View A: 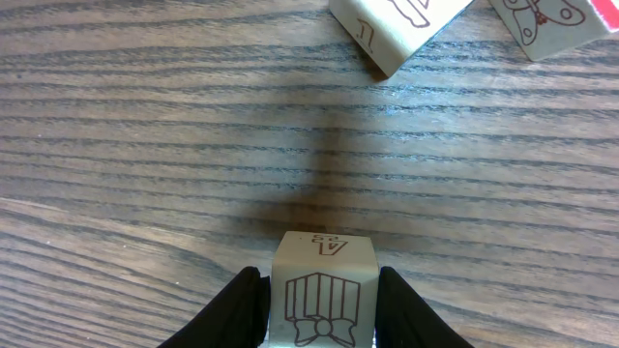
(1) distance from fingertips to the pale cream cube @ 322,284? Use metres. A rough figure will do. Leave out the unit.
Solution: 0.01
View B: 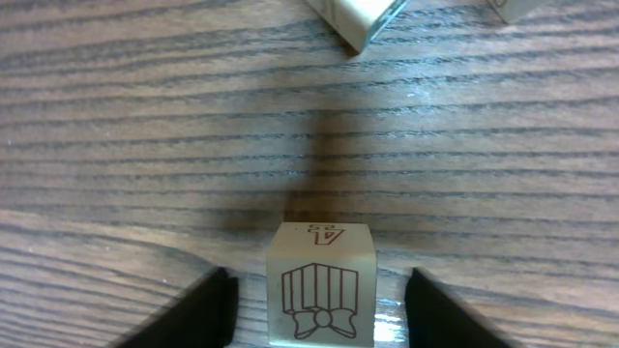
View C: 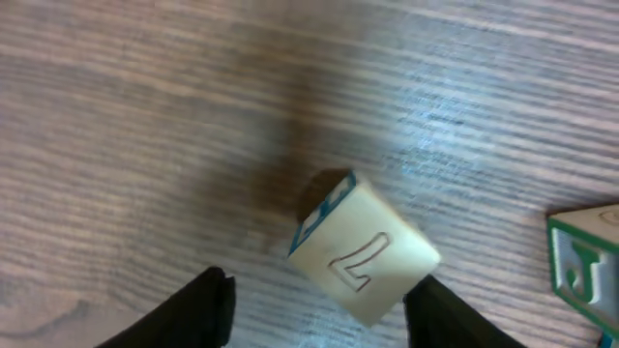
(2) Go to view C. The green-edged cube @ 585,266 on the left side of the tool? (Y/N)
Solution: N
